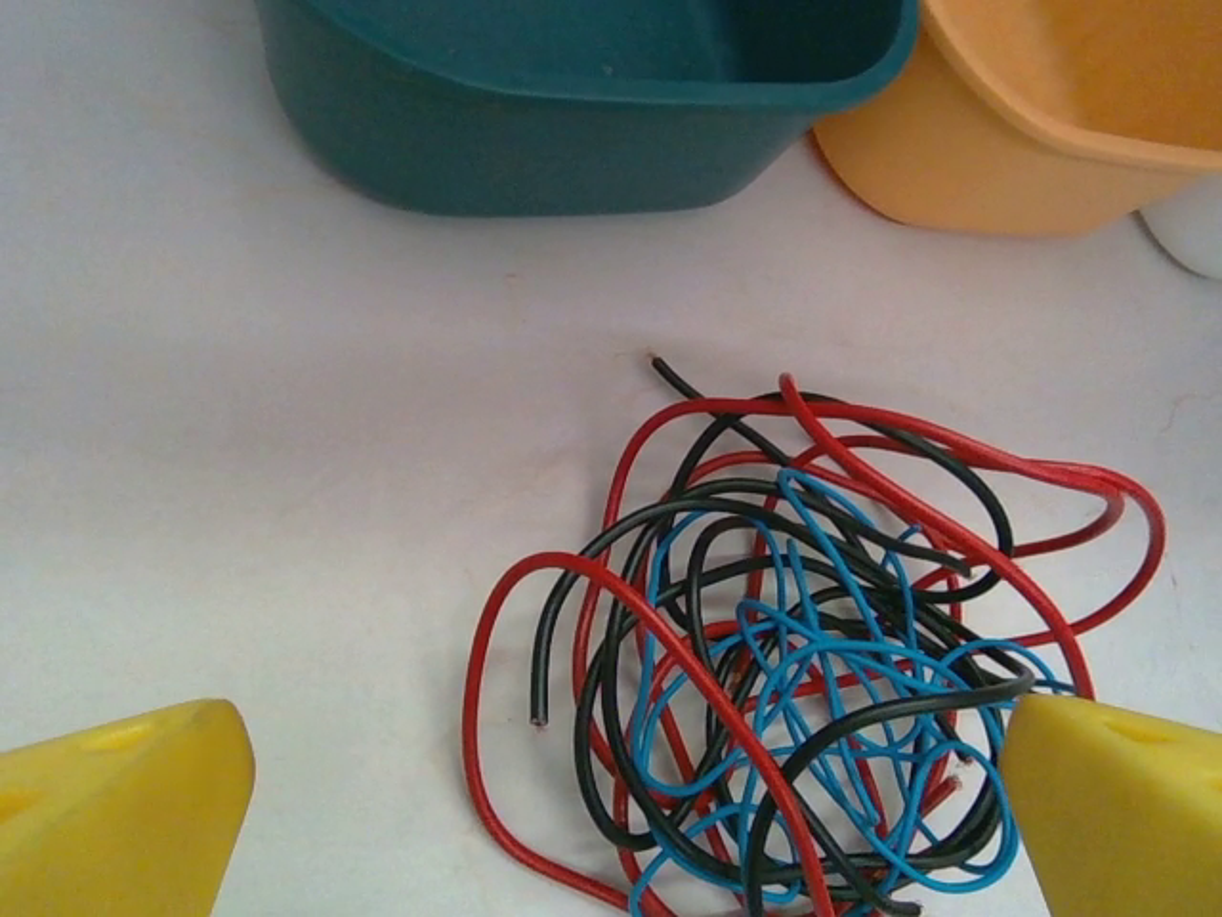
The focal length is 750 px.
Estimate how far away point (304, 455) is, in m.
0.166
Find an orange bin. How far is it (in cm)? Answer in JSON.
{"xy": [1037, 115], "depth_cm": 19.5}
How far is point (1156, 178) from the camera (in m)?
0.230
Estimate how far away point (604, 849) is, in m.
0.166
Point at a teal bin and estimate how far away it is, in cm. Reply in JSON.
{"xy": [447, 106], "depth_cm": 14.1}
